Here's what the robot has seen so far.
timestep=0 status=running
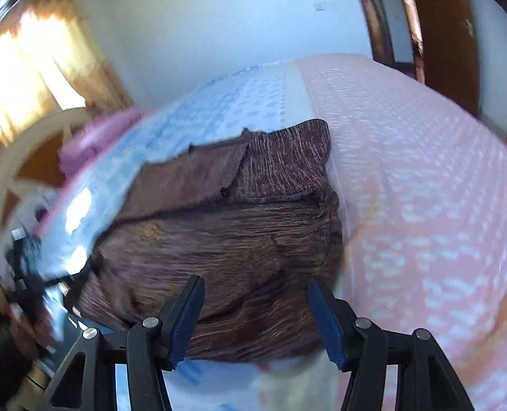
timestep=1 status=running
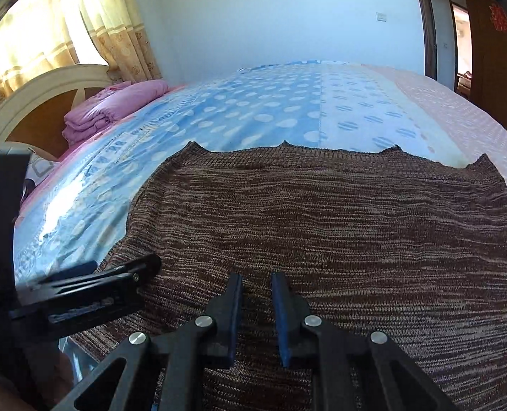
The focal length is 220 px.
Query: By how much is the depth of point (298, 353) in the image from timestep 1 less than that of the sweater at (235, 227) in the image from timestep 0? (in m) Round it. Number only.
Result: 0.18
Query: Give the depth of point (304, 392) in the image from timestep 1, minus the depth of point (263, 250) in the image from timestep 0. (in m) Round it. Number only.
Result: -0.13
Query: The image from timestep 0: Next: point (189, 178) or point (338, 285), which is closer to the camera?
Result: point (338, 285)
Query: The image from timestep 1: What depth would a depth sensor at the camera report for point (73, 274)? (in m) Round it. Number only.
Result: 0.14
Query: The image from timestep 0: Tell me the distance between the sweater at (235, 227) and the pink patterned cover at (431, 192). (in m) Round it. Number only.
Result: 0.23
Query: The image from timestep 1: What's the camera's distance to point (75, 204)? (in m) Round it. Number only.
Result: 0.29
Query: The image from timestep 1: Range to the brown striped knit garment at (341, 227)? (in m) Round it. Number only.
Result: 0.14
